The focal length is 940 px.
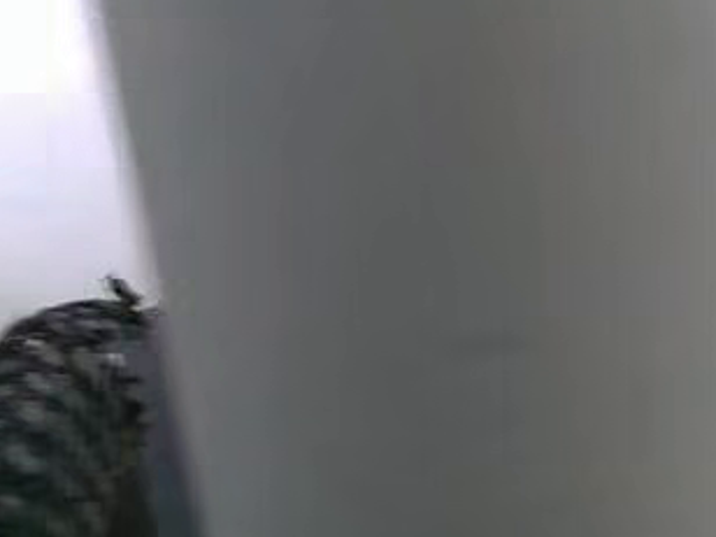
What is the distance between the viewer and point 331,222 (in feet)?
0.178

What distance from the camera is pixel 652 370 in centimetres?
5.7

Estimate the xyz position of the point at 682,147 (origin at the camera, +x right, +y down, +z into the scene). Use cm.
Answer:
(1.8, -0.7, 5.4)

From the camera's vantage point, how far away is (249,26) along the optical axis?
2.03 inches

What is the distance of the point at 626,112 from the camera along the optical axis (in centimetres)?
5.2

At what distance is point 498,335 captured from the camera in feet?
0.181

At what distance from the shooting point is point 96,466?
0.253 feet

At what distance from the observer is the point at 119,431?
0.269ft

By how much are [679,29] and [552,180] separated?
0.42 inches

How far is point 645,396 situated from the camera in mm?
57

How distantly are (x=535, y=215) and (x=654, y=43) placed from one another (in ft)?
0.036

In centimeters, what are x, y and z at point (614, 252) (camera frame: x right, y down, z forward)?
(1.4, -0.1, 5.4)

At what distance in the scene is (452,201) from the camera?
5.2cm

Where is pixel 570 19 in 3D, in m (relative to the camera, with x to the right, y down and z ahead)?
(0.011, -0.013, 0.050)
